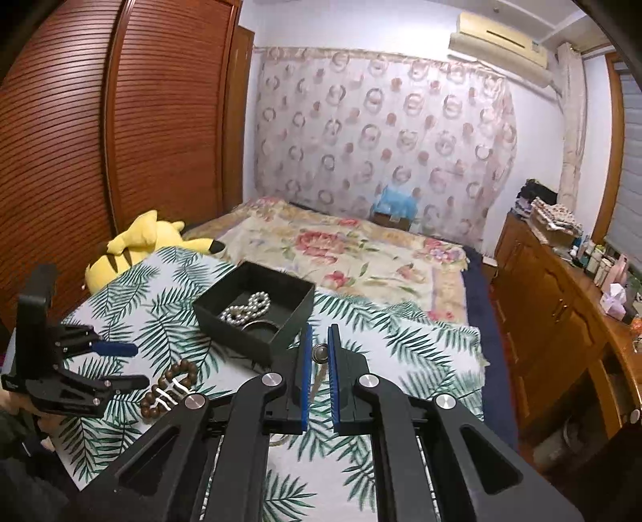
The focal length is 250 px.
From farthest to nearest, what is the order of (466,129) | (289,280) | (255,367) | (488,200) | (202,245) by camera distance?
1. (488,200)
2. (466,129)
3. (202,245)
4. (289,280)
5. (255,367)

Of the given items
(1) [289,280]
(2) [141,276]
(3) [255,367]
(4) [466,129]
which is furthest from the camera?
(4) [466,129]

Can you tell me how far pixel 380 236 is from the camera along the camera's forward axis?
1.332m

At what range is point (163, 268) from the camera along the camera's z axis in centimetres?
44.7

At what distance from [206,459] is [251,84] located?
262.2 centimetres

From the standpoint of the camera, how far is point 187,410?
59 mm

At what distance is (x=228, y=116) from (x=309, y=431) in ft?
5.023

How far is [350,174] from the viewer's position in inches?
78.57

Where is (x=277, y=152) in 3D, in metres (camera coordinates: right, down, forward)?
(-0.400, -1.108, 2.099)

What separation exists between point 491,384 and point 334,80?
7.365ft

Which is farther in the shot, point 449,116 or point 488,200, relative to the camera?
point 488,200

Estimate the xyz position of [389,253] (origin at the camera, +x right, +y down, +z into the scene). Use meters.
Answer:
(0.346, -0.087, 1.198)

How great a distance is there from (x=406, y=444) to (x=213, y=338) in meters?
0.320

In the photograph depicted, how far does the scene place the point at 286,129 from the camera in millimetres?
1955

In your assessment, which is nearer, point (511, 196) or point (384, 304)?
point (384, 304)

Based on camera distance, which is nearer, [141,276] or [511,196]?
[141,276]

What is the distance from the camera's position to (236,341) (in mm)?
288

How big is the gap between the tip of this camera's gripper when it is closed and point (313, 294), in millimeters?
224

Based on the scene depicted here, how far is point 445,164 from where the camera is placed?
1.665 metres

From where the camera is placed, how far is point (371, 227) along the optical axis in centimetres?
141.2

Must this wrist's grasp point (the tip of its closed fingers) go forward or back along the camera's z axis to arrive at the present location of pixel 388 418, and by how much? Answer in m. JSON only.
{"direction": "back", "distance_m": 0.069}

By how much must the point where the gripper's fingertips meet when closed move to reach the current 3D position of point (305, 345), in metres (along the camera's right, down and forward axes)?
(-0.007, -0.005, -0.027)

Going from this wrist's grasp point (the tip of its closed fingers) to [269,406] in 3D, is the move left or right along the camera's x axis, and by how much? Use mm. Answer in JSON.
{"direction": "left", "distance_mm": 17}

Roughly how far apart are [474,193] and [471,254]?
768mm

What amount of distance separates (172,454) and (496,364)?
91.1 centimetres

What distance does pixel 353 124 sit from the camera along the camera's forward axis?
177.3cm

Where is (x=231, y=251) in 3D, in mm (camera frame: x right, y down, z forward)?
(-384, -85, 1030)
